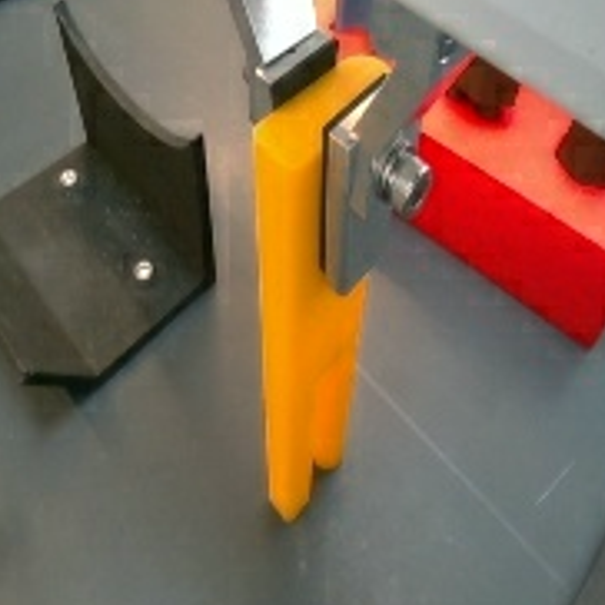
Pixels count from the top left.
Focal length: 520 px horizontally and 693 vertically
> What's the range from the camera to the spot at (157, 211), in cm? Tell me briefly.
That's 29.5 cm.
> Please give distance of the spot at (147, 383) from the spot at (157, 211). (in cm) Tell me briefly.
Around 7.8 cm, point to point.
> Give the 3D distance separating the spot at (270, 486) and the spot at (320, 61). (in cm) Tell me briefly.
approx 13.9 cm
